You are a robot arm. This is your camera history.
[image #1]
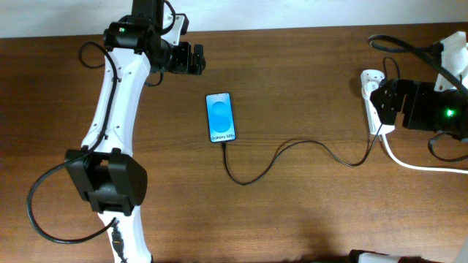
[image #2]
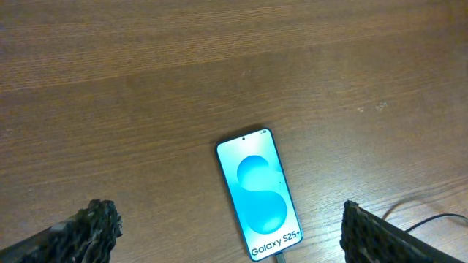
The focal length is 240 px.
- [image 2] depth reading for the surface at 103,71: 266 mm
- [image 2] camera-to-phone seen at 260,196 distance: 297 mm
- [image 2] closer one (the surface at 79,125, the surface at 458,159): the surface at 79,125
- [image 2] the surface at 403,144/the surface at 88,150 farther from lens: the surface at 403,144
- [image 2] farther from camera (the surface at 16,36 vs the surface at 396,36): the surface at 396,36
